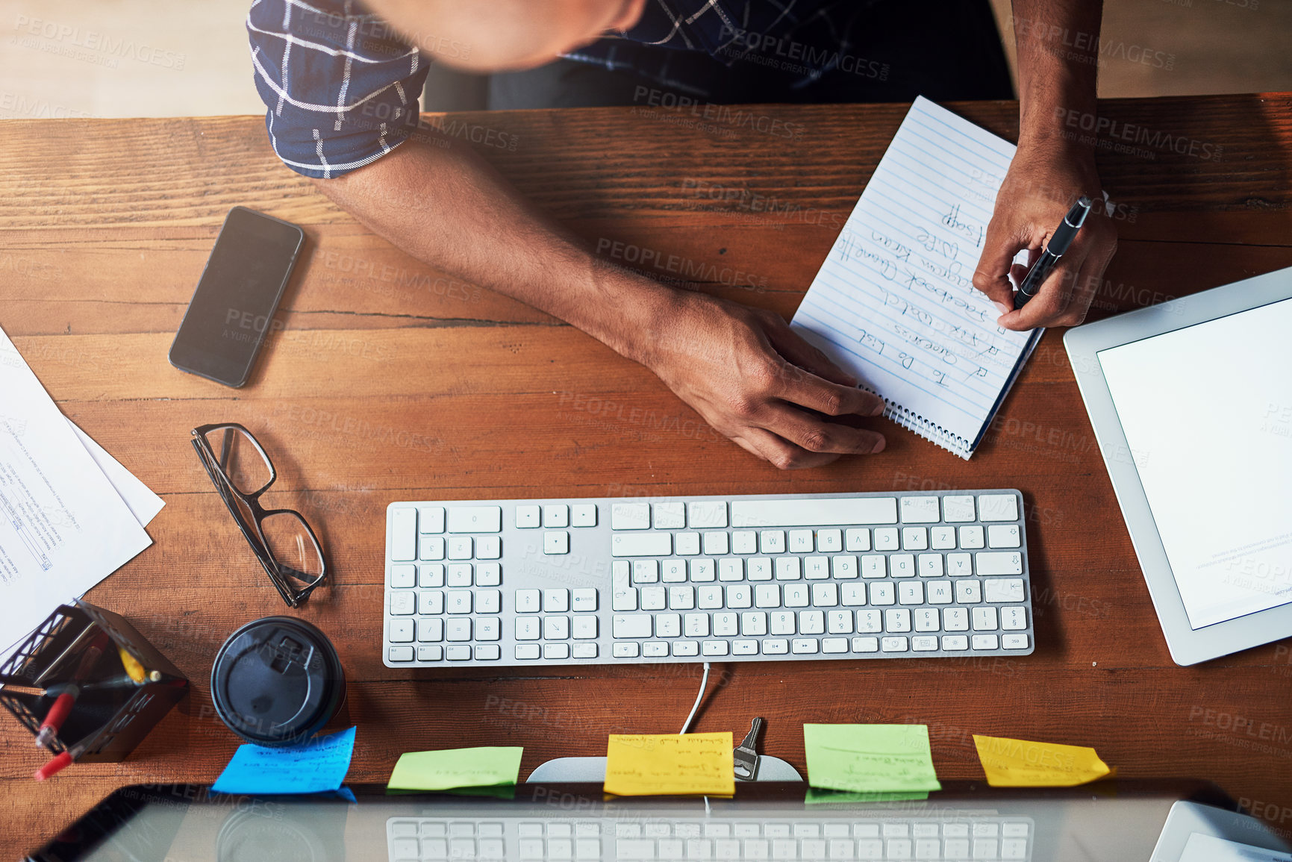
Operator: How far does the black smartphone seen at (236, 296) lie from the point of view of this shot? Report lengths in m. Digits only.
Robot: 0.607
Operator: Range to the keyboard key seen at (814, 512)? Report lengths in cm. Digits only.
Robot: 56.5
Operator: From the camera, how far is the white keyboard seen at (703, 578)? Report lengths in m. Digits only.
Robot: 0.560
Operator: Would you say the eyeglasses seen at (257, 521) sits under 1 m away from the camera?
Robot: Yes.
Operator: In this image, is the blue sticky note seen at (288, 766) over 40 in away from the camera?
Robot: No.
